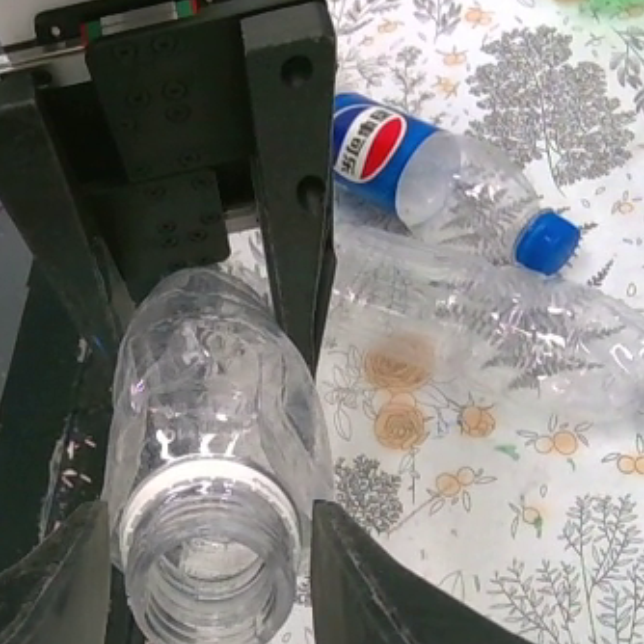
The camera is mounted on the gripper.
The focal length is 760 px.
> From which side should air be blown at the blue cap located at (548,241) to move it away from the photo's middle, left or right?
left
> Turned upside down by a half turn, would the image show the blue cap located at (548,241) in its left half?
yes
